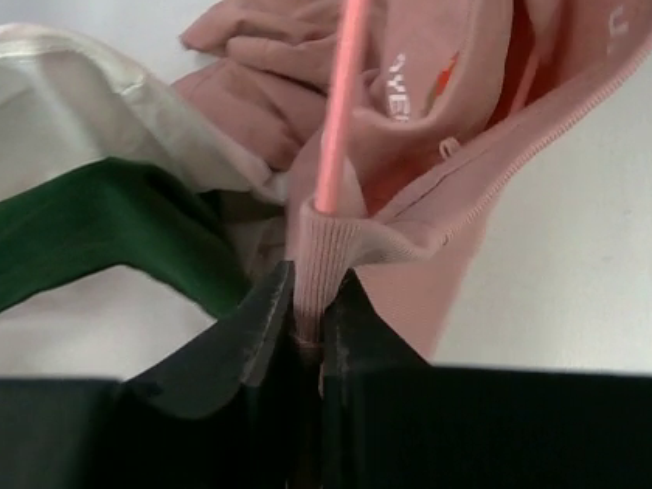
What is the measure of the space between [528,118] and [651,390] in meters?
0.116

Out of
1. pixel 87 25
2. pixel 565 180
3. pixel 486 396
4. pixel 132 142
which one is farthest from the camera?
pixel 87 25

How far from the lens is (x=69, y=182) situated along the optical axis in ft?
0.683

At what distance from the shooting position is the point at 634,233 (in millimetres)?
411

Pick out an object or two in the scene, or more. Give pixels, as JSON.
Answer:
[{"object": "thin pink hanger wire", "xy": [351, 30]}]

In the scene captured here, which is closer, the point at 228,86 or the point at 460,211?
the point at 460,211

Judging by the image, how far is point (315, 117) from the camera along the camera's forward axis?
0.422m

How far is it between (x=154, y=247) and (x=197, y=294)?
0.061 metres

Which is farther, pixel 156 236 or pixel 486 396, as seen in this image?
pixel 156 236

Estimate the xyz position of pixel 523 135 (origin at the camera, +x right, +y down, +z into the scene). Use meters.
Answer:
(0.045, -0.025, 0.137)

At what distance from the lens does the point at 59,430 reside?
3.8 centimetres

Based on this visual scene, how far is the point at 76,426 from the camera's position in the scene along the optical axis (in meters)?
0.040

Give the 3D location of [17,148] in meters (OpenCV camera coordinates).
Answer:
(-0.153, -0.048, 0.299)

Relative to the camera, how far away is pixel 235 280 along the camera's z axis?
0.341 meters

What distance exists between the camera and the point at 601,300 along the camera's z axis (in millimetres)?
415

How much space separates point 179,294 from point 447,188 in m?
0.237

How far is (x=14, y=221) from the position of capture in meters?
0.209

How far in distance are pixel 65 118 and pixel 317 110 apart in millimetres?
189
